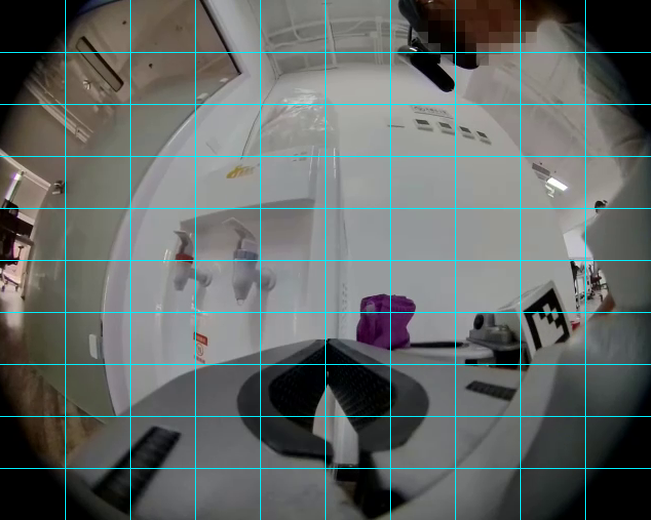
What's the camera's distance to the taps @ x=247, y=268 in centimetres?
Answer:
14.5
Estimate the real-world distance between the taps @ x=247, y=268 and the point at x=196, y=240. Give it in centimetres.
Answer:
18.5
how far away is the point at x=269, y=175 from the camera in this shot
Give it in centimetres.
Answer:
19.2
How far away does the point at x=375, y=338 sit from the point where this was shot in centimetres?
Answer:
13.4
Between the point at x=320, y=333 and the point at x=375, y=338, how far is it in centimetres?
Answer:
5.2
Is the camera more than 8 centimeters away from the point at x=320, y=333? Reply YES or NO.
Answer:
YES
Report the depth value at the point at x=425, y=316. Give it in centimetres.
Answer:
38.0
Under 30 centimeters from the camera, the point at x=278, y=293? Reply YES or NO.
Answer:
YES
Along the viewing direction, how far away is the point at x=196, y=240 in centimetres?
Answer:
23.3
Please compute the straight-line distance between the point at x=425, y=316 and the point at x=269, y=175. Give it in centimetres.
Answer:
49.2
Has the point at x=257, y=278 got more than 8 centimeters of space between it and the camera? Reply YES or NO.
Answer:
YES
